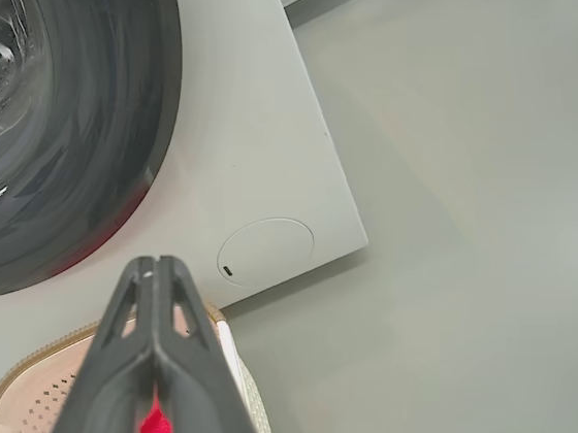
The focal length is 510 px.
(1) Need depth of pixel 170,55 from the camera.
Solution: 39.1cm.
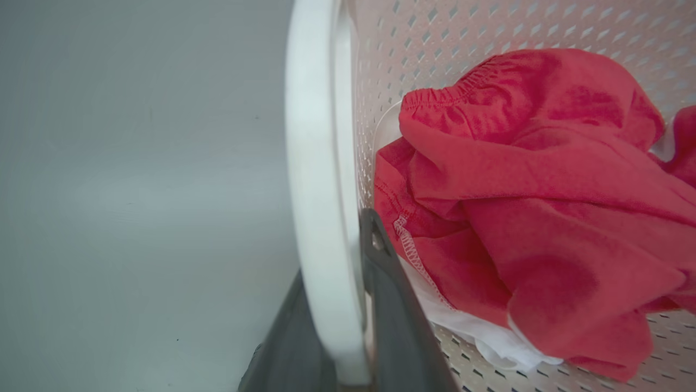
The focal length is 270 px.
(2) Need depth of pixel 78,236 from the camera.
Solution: 31.3cm.
